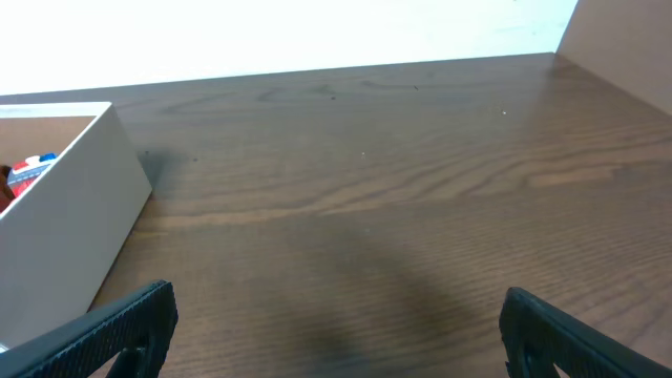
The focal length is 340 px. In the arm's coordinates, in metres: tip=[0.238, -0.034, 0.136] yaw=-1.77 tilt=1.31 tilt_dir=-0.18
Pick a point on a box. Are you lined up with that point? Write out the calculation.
Box: at (66, 224)
Spot straight below the gripper: below the picture
Offset right in the picture ≈ -0.187 m
Offset up in the picture ≈ 0.109 m
Picture right, in the arm's axes = (cos(yaw), sin(yaw)) = (cos(-1.77), sin(-1.77)) = (-0.198, -0.980)
Picture up, in the arm's axes = (-sin(yaw), cos(yaw)) = (0.980, -0.198)
Move = offset right × picture right + offset up × picture up = -0.187 × (-0.198, -0.980) + 0.109 × (0.980, -0.198) = (0.144, 0.162) m
New position = tip + move = (0.238, -0.034) + (0.144, 0.162) = (0.382, 0.128) m
Length of the move = √(0.144² + 0.162²) = 0.217 m
Lined up (within 0.02 m)? 0.217 ≥ 0.02, so no
